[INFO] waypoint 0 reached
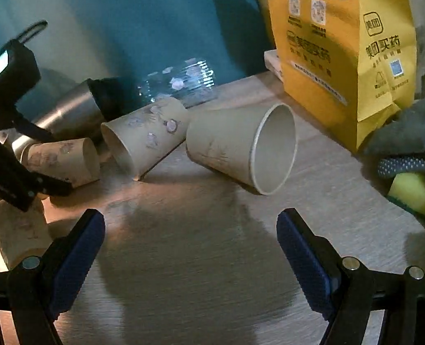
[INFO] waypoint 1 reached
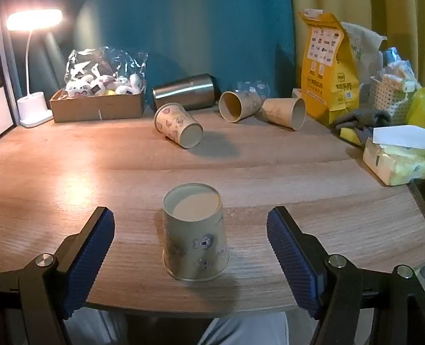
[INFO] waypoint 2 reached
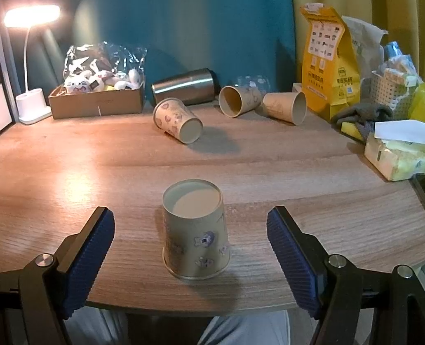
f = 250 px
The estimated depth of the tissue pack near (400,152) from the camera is 32.0 centimeters.
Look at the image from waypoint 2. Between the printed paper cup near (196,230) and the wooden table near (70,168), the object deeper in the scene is the wooden table.
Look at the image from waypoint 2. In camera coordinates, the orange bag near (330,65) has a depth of 46.3 centimeters.
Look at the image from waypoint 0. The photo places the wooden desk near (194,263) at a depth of 18.4 centimeters.
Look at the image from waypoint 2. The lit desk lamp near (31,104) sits 55.9 centimeters from the camera.
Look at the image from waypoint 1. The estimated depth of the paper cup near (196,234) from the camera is 21.2 centimeters.
